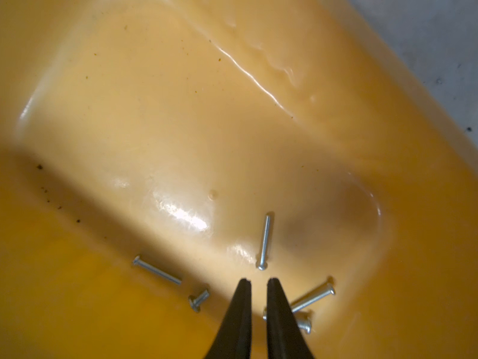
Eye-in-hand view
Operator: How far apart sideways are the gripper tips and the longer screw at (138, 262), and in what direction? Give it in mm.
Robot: left by 70
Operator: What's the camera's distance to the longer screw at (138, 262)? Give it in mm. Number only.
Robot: 127
